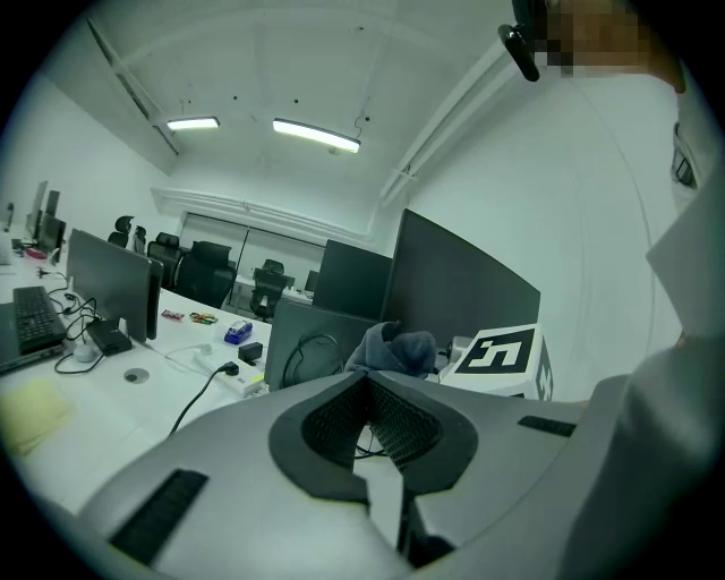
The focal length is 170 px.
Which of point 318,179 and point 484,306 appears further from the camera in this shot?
point 318,179

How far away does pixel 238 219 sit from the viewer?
3.01m

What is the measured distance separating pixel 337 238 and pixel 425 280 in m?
3.13

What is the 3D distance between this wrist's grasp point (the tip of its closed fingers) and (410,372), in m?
0.09

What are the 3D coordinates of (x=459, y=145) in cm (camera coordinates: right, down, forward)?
(116.9, -176.5, 157.0)

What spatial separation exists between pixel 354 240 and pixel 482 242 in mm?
2416

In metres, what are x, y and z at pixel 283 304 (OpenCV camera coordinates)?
(-0.178, 0.034, 0.359)

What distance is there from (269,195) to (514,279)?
3.91 meters

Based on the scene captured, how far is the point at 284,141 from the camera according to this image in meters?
2.32

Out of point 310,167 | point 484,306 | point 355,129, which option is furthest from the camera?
point 310,167

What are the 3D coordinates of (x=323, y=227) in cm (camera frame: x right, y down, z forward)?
(-72.4, -110.9, 291.4)

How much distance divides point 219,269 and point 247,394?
3.862ft

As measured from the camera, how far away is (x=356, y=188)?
3.24 metres

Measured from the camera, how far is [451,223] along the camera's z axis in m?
1.55

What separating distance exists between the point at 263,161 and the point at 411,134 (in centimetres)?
293.0

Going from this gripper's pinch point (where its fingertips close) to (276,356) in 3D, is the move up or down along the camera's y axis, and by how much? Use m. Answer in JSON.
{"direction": "down", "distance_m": 0.103}

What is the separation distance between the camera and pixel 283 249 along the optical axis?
3.38m

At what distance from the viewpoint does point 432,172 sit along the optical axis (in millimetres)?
2172

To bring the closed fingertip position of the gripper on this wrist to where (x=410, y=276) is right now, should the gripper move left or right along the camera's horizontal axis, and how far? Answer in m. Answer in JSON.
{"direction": "right", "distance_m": 0.067}

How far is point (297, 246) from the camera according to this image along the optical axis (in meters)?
3.43

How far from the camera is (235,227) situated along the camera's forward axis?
313.6cm

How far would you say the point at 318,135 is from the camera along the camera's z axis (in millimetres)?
1700

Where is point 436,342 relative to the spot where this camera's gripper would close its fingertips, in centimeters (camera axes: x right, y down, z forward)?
(12.4, 4.4, 17.9)

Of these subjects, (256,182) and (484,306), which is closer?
(484,306)

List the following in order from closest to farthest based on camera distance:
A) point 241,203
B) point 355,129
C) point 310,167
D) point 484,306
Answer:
point 484,306 < point 355,129 < point 241,203 < point 310,167

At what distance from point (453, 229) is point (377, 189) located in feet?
7.48

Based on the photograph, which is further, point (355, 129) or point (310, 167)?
point (310, 167)
